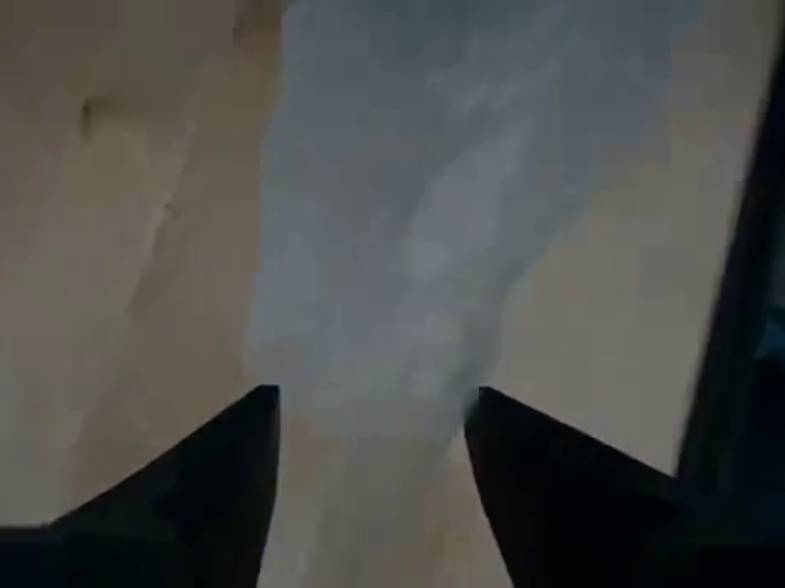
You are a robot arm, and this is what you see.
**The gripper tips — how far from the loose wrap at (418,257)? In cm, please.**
Roughly 10.6 cm.

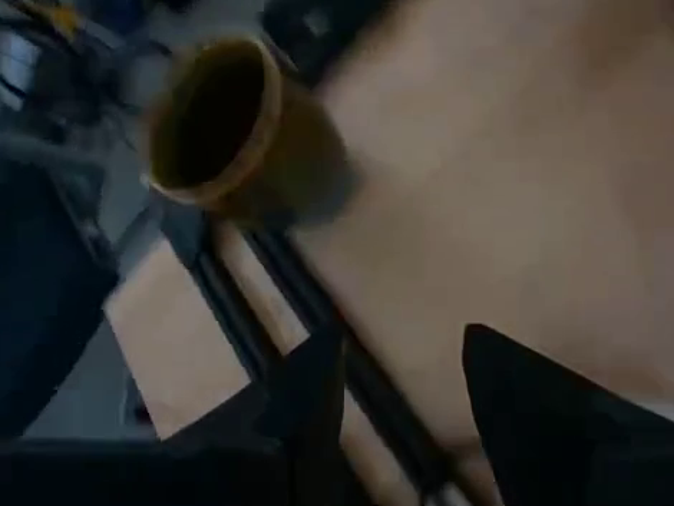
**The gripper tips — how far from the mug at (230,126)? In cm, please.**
Roughly 24.2 cm.

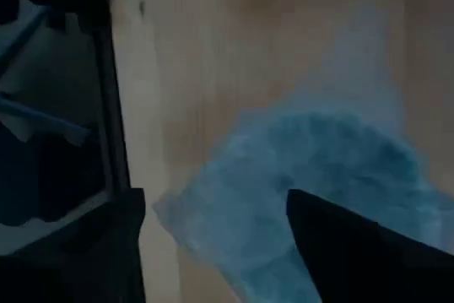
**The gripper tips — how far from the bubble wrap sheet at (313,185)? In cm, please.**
Roughly 13.0 cm.

